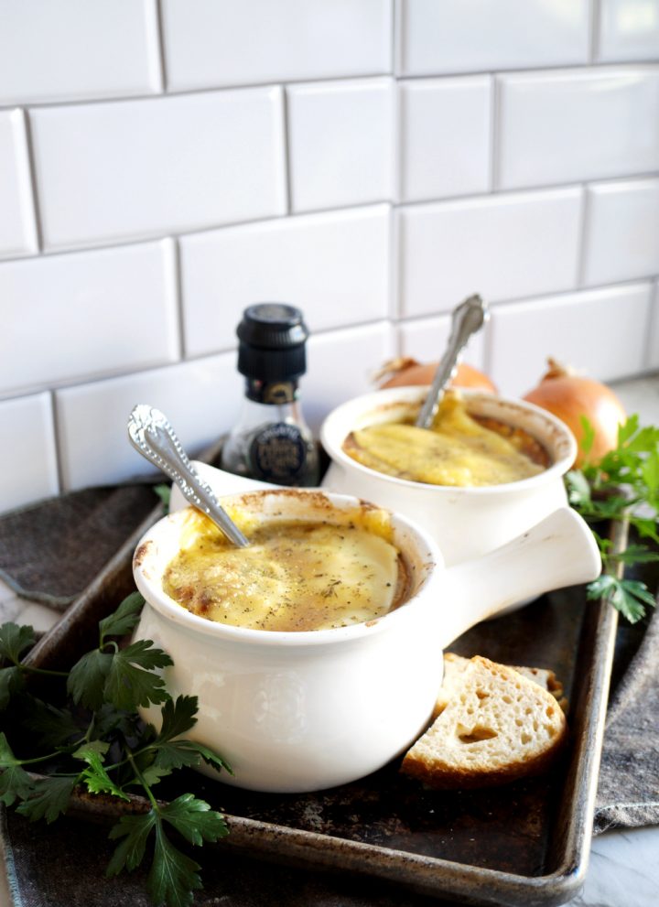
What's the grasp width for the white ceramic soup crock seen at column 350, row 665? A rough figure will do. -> 4 in.
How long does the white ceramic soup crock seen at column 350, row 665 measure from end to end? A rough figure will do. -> 7 in.
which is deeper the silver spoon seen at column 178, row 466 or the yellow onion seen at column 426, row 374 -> The yellow onion.
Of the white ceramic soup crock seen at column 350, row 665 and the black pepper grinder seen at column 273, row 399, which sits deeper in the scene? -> The black pepper grinder.
